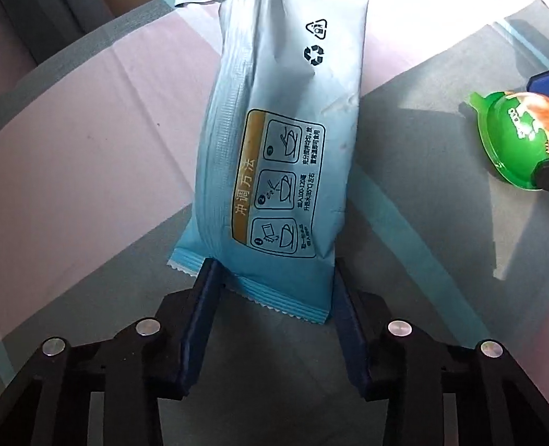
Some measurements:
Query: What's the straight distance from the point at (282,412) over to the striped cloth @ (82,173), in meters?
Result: Roughly 0.149 metres
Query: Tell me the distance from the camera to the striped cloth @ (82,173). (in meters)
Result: Roughly 0.145 metres
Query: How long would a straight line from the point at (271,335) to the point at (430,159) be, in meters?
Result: Roughly 0.110 metres
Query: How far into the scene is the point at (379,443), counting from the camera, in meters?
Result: Roughly 0.108 metres
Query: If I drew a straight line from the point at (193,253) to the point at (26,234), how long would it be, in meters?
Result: Roughly 0.103 metres
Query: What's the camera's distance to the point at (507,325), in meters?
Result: Roughly 0.118 metres
